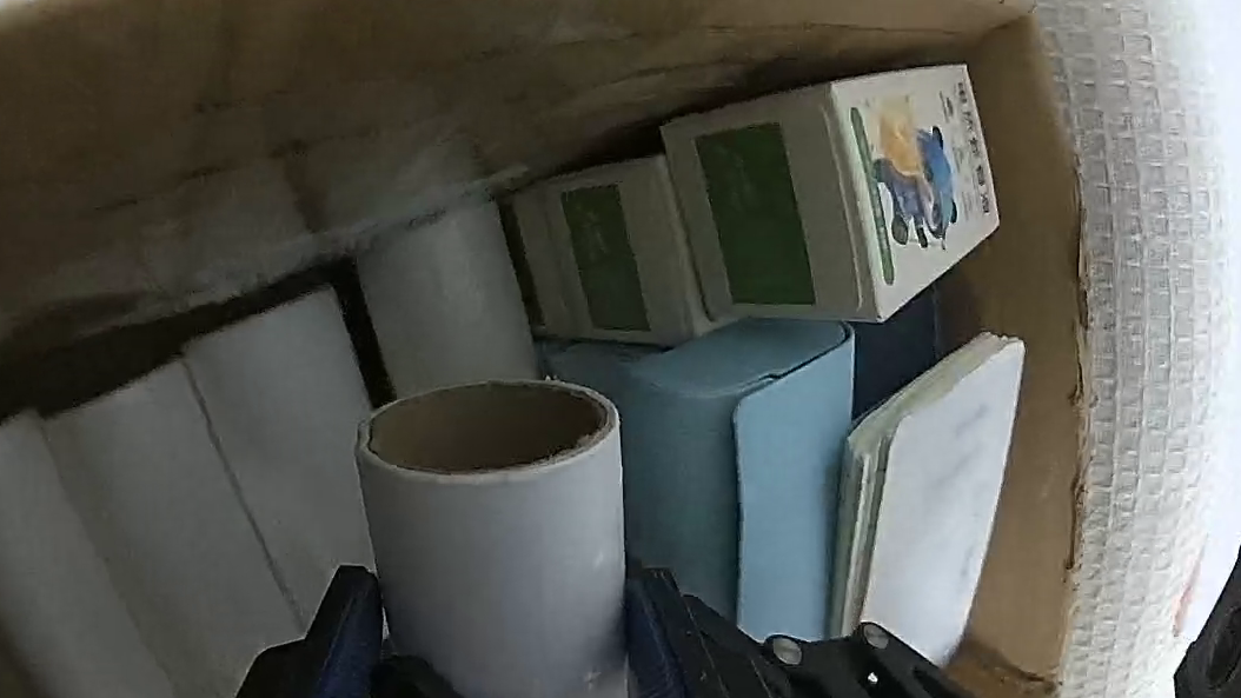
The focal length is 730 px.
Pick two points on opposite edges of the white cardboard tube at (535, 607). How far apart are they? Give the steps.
Real span ~ 3.8 cm
Edges: (387, 614), (622, 604)
Span in the image = sqrt((622 - 387)**2 + (614 - 604)**2) = 235 px
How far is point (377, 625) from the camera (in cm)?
11.9
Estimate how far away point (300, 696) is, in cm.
8.6
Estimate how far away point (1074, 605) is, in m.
0.20
